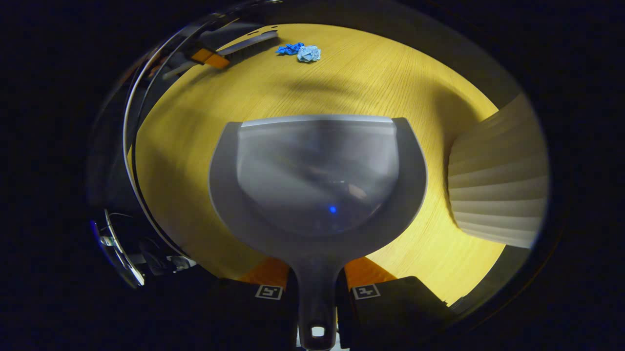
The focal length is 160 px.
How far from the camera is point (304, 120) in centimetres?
16.0

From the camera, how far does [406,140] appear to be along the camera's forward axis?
0.15 m

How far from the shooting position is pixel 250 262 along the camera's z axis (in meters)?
0.17

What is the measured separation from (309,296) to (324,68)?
0.31m

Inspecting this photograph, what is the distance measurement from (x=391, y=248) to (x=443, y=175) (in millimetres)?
133

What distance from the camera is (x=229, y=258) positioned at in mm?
172

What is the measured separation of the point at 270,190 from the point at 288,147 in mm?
56

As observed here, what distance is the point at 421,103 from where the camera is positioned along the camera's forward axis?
0.571ft

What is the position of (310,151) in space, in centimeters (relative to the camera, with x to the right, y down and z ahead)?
(-0.3, -3.3, 16.4)

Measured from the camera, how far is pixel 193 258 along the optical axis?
0.18 meters

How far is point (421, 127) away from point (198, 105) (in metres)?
0.37

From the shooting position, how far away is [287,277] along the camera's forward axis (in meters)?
0.08

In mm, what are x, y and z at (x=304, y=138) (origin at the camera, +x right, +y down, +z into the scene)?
(-9, -51, 163)

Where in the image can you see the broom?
(249, 43)

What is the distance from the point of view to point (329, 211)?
6.15 inches
